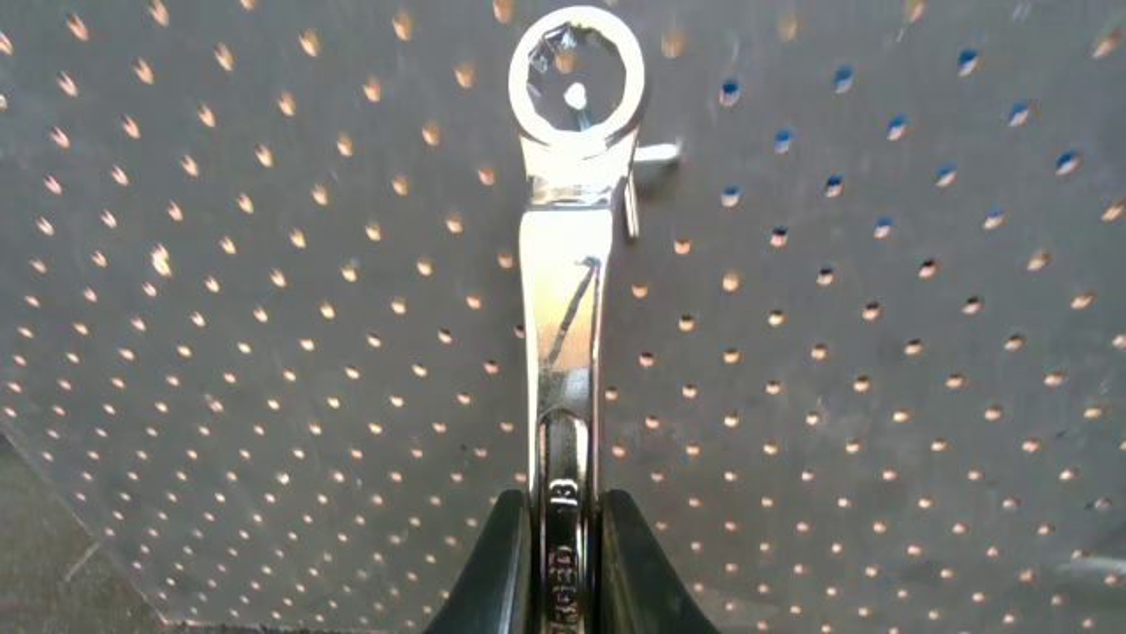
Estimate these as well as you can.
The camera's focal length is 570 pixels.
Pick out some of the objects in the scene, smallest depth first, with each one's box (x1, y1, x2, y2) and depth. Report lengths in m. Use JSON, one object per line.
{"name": "metal pegboard hook", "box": [563, 83, 681, 241], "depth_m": 0.149}
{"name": "black perforated pegboard", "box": [0, 0, 1126, 634], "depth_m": 0.169}

